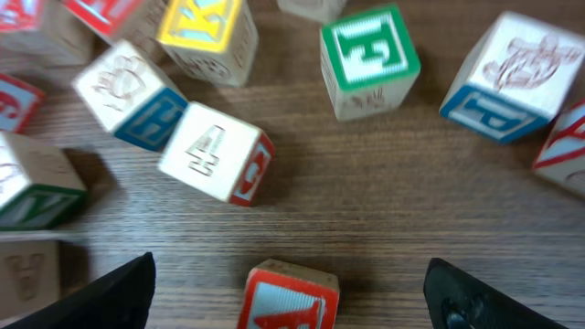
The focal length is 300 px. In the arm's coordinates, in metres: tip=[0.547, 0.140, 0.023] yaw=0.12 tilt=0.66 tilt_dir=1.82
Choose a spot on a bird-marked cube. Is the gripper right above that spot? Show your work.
Bird-marked cube: at (220, 149)
Going straight down, the gripper lands at: (289, 272)
Gap right in the picture ~ -0.025 m
Gap up in the picture ~ 0.042 m
Picture right, in the arm's axes = (cos(yaw), sin(yaw)) = (cos(0.12), sin(0.12)) = (0.993, 0.120)
Picture up, in the arm's axes = (-sin(yaw), cos(yaw)) = (-0.120, 0.993)
Move = gap right * picture right + gap up * picture up = -0.025 * (0.993, 0.120) + 0.042 * (-0.120, 0.993) = (-0.030, 0.039) m
Target = tip + move = (0.547, 0.140) + (-0.030, 0.039) = (0.517, 0.179) m
Distance to move = sqrt((-0.030)**2 + 0.039**2) = 0.049 m
Lined up (within 0.02 m)? 0.049 >= 0.02, so no
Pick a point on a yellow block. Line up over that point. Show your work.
Yellow block: at (197, 23)
Going straight down, the gripper lands at: (289, 272)
Gap right in the picture ~ -0.038 m
Gap up in the picture ~ 0.096 m
Picture right, in the arm's axes = (cos(yaw), sin(yaw)) = (cos(0.12), sin(0.12)) = (0.993, 0.120)
Picture up, in the arm's axes = (-sin(yaw), cos(yaw)) = (-0.120, 0.993)
Move = gap right * picture right + gap up * picture up = -0.038 * (0.993, 0.120) + 0.096 * (-0.120, 0.993) = (-0.049, 0.091) m
Target = tip + move = (0.547, 0.140) + (-0.049, 0.091) = (0.498, 0.231) m
Distance to move = sqrt((-0.049)**2 + 0.091**2) = 0.103 m
Lined up already (within 0.02 m)? 0.103 >= 0.02, so no
